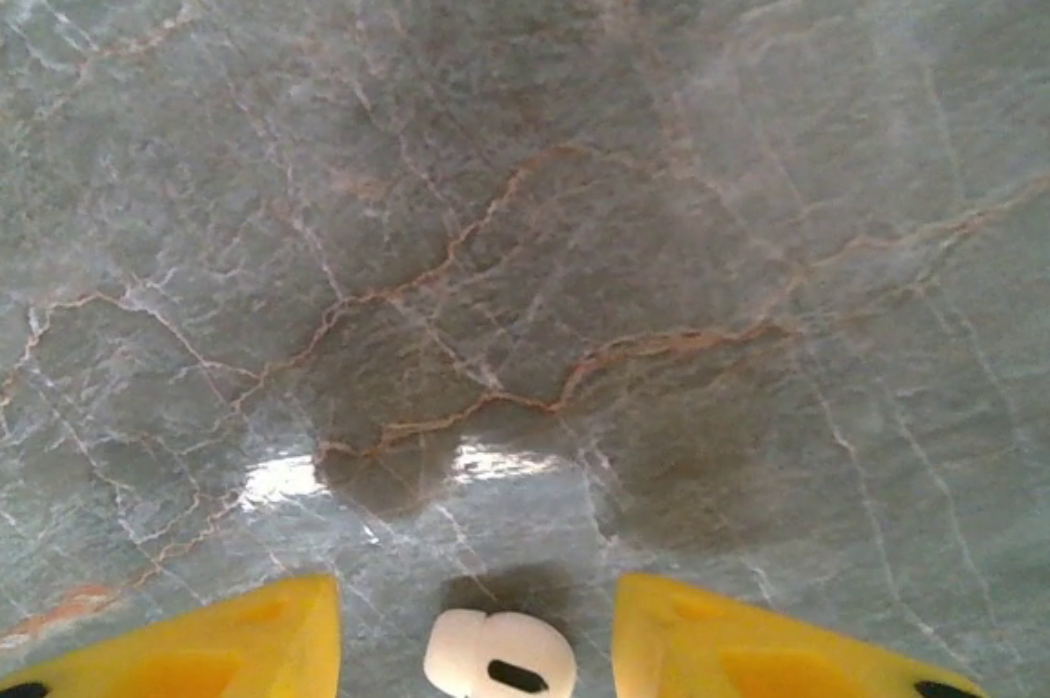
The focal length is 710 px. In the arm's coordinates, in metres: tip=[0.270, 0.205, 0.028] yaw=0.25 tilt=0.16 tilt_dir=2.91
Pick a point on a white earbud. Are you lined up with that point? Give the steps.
White earbud: at (506, 662)
Going straight down, the gripper lands at: (489, 546)
Offset right in the picture ≈ 0.004 m
Offset up in the picture ≈ -0.012 m
Picture right, in the arm's axes = (cos(yaw), sin(yaw)) = (cos(0.25), sin(0.25)) = (0.969, 0.247)
Picture up, in the arm's axes = (-sin(yaw), cos(yaw)) = (-0.247, 0.969)
Move = offset right * picture right + offset up * picture up = 0.004 * (0.969, 0.247) + (-0.012) * (-0.247, 0.969) = (0.007, -0.011) m
Target = tip + move = (0.270, 0.205) + (0.007, -0.011) = (0.277, 0.194) m
Length of the move = sqrt(0.007^2 + (-0.011)^2) = 0.013 m
Lined up (within 0.02 m)? 0.013 < 0.02, so yes
